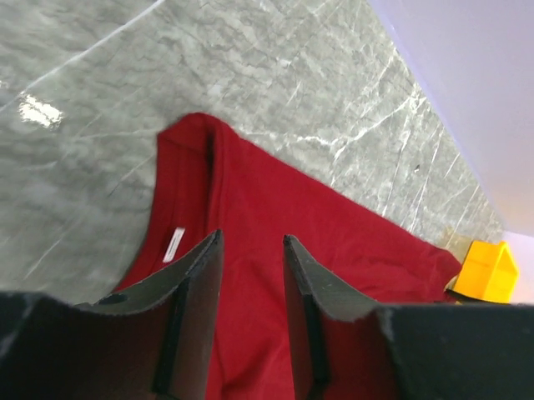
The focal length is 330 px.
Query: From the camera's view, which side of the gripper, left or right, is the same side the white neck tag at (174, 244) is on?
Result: left
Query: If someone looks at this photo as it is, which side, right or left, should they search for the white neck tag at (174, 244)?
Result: left
